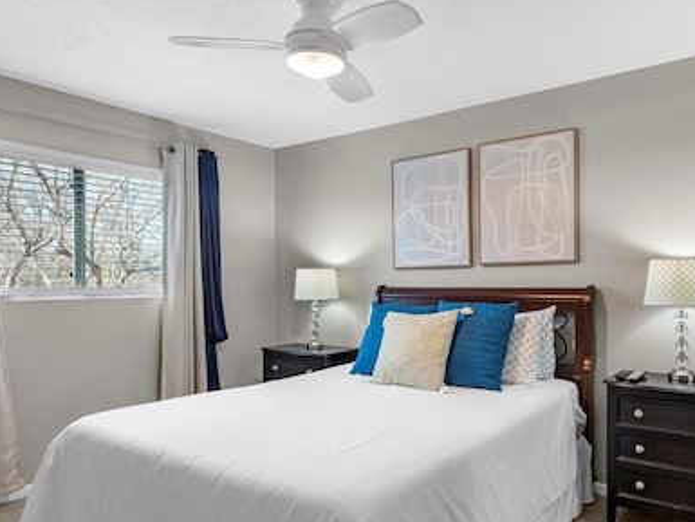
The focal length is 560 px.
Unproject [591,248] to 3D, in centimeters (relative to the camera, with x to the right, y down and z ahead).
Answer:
(150, -8, 329)

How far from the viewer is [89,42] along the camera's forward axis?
3.05 metres

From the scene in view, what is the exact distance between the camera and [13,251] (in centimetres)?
364

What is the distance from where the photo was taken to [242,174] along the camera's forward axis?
494 cm

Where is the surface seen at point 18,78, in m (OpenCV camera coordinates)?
(-1.97, -1.10, 3.62)

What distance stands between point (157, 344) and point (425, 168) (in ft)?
7.74

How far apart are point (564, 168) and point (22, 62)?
10.5ft

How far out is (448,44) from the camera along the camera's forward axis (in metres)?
2.91

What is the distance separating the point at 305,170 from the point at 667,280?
10.4ft

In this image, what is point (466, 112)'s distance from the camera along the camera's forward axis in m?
3.90

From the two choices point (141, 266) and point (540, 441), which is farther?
point (141, 266)

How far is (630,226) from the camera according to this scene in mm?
3138

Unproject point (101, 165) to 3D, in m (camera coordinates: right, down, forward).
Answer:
(-1.67, -0.65, 4.03)

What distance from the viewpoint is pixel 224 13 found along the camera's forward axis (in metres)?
2.67

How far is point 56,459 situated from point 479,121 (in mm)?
3114

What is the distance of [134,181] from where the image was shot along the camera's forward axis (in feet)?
13.9

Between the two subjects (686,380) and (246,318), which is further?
(246,318)

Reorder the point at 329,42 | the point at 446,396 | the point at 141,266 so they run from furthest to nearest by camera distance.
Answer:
the point at 141,266 > the point at 446,396 > the point at 329,42

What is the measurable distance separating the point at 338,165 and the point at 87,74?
1915 millimetres

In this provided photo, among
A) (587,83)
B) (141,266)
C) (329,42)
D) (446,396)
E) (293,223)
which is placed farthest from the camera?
(293,223)

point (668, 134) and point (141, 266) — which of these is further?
point (141, 266)

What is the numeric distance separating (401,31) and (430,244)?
205 cm

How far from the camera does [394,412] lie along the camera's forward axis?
2.45 m
